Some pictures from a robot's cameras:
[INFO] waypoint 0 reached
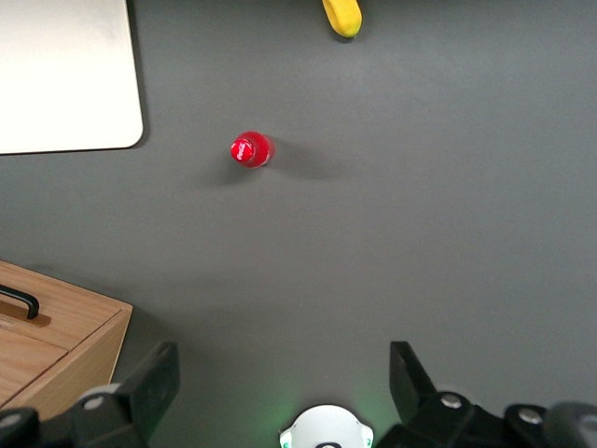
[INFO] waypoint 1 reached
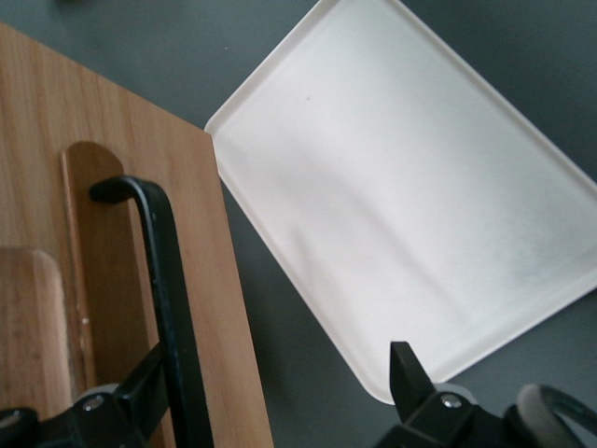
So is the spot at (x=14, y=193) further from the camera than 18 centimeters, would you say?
Nope

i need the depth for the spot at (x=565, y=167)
31.1 centimeters

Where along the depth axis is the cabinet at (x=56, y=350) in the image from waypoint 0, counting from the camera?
51.1 centimeters

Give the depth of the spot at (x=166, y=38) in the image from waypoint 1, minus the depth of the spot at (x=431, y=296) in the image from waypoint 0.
-21.5 centimeters

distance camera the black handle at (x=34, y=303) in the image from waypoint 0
55.2 centimeters

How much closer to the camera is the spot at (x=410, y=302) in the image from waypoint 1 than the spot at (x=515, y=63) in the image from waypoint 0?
26.5 centimeters

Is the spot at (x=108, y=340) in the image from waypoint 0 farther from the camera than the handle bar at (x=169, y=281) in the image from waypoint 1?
Yep

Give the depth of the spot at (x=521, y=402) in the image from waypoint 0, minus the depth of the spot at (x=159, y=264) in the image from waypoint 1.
62.6 centimeters

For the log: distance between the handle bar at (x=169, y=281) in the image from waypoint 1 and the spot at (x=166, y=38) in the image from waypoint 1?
46.9 centimeters

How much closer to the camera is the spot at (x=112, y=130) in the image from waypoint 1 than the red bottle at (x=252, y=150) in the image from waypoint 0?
27.6 centimeters

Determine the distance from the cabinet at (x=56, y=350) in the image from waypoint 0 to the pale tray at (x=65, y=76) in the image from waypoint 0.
44.0 centimeters

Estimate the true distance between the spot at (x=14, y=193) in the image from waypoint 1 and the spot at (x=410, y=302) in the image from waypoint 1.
32.3 centimeters

